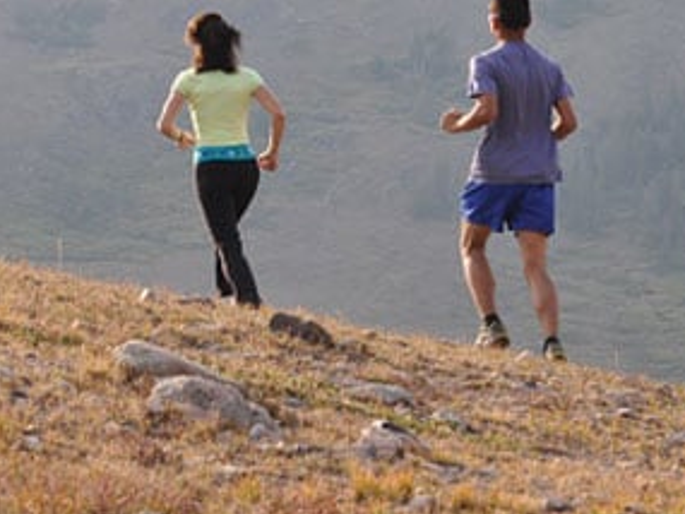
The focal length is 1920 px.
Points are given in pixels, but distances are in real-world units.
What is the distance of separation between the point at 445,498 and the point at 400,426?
189cm

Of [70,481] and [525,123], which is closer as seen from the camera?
[70,481]

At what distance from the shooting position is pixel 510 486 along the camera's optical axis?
10.6 m

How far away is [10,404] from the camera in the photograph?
440 inches

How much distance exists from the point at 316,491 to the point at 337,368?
3.99 meters

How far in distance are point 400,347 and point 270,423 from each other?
402cm

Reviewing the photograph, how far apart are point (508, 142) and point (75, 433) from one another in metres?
5.01

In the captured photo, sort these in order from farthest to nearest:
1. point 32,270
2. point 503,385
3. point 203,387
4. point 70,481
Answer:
1. point 32,270
2. point 503,385
3. point 203,387
4. point 70,481

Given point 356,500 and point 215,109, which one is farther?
point 215,109

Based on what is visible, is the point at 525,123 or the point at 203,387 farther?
the point at 525,123

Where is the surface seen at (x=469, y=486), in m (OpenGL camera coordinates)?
(0.68, -1.22, -10.24)

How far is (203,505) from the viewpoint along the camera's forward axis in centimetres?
931

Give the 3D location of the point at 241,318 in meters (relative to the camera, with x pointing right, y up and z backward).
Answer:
(-0.78, -0.47, -15.16)

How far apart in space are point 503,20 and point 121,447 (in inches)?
205

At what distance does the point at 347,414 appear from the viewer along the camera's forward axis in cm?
1224

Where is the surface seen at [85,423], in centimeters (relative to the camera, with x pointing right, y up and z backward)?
(-142, -92, -1095)

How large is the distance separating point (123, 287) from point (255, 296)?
1.41 meters

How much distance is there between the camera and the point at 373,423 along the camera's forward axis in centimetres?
1171

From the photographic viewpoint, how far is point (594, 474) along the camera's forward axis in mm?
11137

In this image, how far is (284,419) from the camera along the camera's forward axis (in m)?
11.8

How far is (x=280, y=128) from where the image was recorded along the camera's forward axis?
15.0m

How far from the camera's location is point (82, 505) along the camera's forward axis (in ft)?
29.1

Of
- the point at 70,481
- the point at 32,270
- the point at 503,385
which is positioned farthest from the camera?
the point at 32,270
